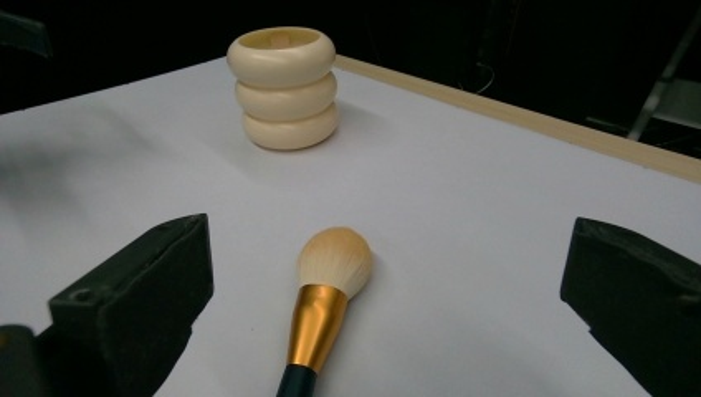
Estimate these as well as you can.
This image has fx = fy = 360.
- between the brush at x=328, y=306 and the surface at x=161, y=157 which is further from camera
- The surface at x=161, y=157
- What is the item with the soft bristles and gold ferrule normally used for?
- applying makeup
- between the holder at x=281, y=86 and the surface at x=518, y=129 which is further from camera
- The surface at x=518, y=129
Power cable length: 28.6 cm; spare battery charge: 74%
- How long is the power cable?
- The power cable is 28.6 cm long.
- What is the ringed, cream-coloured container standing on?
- the white table
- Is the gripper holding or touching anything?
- No, the gripper is open and isn't holding anything.
